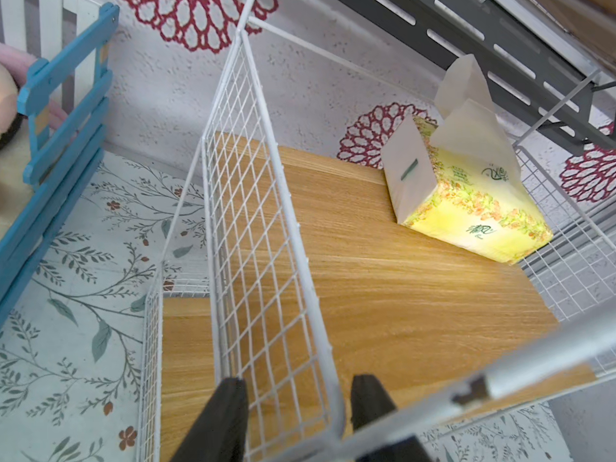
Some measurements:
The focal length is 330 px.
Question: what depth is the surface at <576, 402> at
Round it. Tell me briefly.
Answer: The surface at <576, 402> lies at roughly 65 centimeters from the camera.

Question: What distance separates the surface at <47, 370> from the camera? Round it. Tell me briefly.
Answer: The range from the camera to the surface at <47, 370> is 31 centimeters.

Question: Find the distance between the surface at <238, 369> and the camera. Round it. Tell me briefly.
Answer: Relative to the camera, the surface at <238, 369> sits at a depth of 14 centimeters.

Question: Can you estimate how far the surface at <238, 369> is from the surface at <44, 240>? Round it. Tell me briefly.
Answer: Going straight from the surface at <44, 240> to the surface at <238, 369> covers 33 centimeters.

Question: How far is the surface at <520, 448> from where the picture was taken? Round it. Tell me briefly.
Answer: The estimated depth of the surface at <520, 448> from the camera is 55 centimeters.

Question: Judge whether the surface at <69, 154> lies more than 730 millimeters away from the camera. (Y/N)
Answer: N

